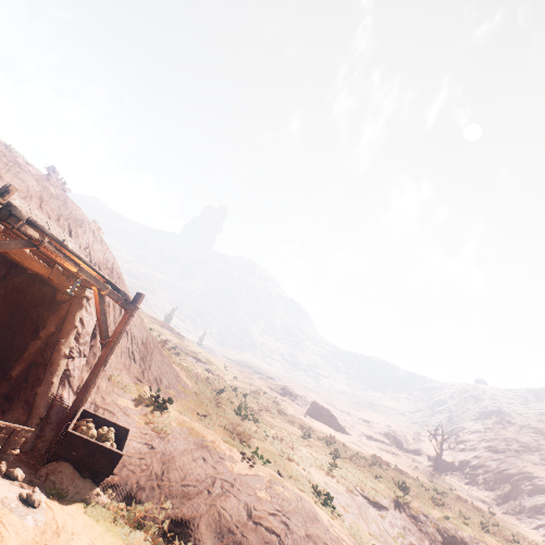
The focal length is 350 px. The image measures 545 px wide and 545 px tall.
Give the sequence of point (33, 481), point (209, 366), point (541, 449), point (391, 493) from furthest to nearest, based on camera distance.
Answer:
point (541, 449)
point (209, 366)
point (391, 493)
point (33, 481)

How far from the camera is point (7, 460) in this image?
7.35m

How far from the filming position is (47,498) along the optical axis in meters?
7.81

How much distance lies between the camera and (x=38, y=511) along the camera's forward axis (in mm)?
7289

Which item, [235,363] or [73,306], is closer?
[73,306]

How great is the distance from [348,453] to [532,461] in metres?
36.3

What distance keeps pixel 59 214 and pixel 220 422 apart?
10858mm

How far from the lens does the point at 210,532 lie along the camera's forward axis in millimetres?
8886

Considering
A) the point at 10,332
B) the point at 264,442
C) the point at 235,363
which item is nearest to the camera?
the point at 10,332

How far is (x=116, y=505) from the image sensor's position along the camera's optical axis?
882 cm

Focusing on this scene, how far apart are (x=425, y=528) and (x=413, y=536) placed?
1.43 m

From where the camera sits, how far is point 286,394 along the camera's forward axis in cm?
6105

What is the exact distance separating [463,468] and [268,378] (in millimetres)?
35000

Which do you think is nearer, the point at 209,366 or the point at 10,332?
the point at 10,332

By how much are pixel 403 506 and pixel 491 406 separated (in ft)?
211

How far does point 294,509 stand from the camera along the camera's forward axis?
10.5 metres

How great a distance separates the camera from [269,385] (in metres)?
62.2

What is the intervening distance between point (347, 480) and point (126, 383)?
13903mm

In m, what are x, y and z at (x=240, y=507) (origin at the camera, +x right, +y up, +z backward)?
(-0.82, -6.17, -9.67)

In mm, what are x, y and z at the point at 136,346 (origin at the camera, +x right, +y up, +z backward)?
(-5631, -3023, -14785)

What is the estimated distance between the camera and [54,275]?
35.2 ft

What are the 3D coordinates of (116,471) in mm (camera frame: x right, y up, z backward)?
(-4112, -5237, -9677)

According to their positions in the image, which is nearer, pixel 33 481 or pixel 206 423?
pixel 33 481
